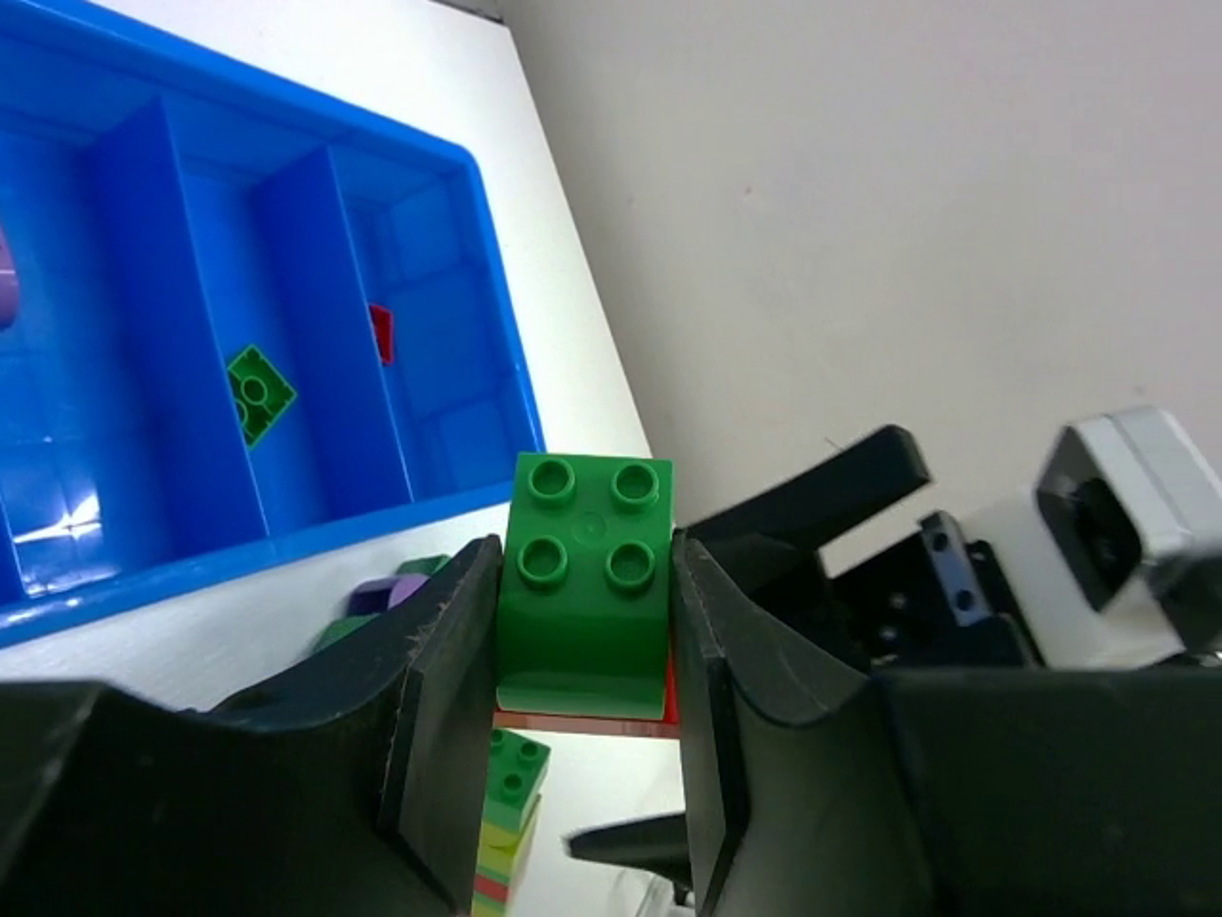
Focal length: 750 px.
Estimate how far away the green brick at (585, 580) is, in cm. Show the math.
Physical size ≈ 4.9 cm
Opposite edges: (579, 715), (591, 456)
Size in pixels = √((591 - 579)² + (715 - 456)²) = 259 px
Distance from the camera = focal length × physical size / size in pixels = 750 × 4.9 / 259 = 14.2 cm
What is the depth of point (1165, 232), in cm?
57.7
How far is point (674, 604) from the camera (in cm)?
12.1
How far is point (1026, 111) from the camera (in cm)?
58.8
